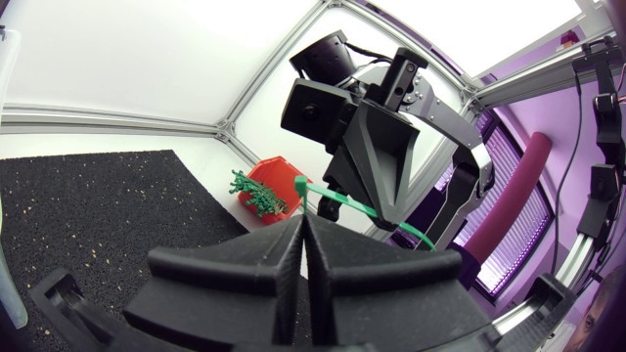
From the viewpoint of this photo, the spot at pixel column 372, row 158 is 118 mm away.
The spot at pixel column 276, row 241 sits 64 mm from the camera.
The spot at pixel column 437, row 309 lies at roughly 28 mm from the camera.
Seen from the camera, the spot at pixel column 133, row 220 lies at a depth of 254 mm.
